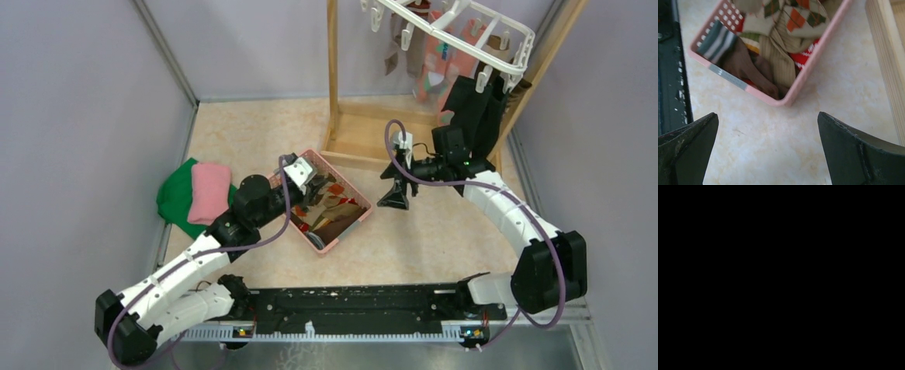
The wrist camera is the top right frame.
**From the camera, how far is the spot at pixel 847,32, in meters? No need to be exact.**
Maybe 0.33 m.

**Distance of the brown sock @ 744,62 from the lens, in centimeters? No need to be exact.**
Roughly 29 cm from the viewpoint.

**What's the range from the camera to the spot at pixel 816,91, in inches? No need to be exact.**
The depth is 12 in.

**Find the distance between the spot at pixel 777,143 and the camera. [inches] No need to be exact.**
Approximately 12 in.

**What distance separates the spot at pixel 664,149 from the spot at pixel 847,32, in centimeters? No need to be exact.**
I'd say 35 cm.

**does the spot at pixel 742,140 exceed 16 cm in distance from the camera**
yes

